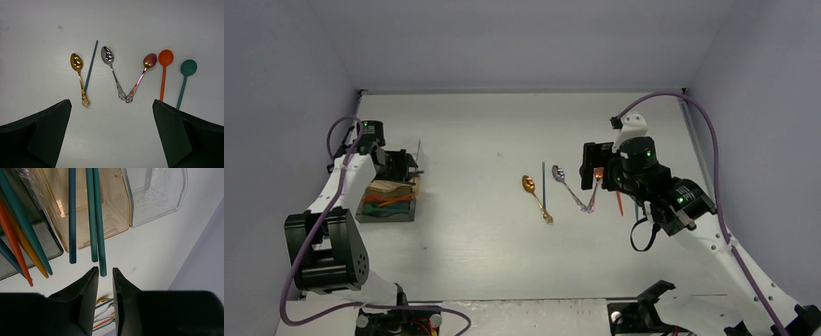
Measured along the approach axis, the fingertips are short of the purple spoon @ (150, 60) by 0.217m.
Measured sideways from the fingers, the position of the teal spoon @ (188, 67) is 0.209m to the right.
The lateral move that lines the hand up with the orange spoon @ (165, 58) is 0.150m to the right.
